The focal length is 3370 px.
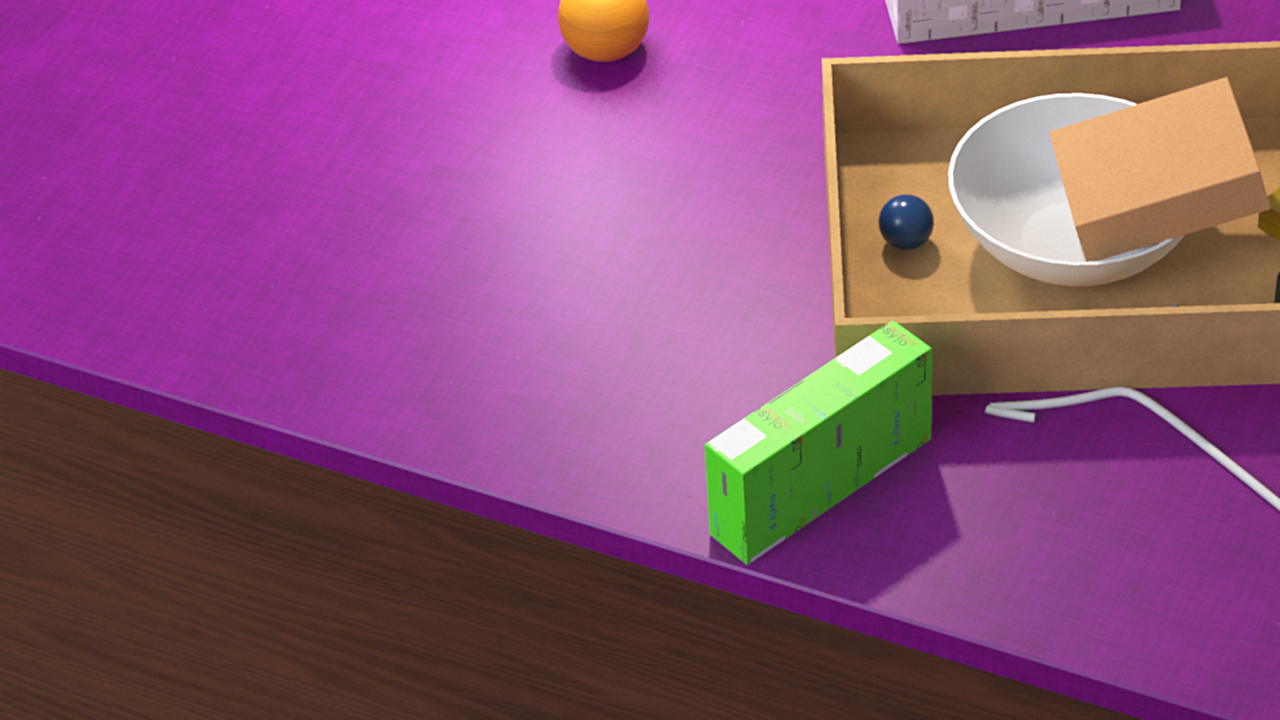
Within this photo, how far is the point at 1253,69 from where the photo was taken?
103.87 inches

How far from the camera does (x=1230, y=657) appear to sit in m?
2.29

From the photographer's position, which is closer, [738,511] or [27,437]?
[738,511]

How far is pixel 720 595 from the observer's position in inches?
130.37

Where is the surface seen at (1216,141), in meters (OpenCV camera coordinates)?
(0.425, -0.161, 2.486)

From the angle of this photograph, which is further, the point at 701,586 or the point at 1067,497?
the point at 701,586

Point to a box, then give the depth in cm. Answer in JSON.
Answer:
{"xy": [1158, 170], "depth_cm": 248.4}

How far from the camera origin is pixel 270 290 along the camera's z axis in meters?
2.60

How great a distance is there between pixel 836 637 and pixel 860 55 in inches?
28.51

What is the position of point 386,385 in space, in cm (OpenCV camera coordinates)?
(-18.9, 1.9, 251.7)

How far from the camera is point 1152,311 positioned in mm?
2421

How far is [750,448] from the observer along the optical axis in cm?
232.1

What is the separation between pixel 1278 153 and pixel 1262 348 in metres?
0.26

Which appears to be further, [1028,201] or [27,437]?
[27,437]

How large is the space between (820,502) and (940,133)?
41.9 centimetres

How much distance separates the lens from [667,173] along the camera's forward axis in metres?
2.67

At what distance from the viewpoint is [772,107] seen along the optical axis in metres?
2.72

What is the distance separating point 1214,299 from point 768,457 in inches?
16.55
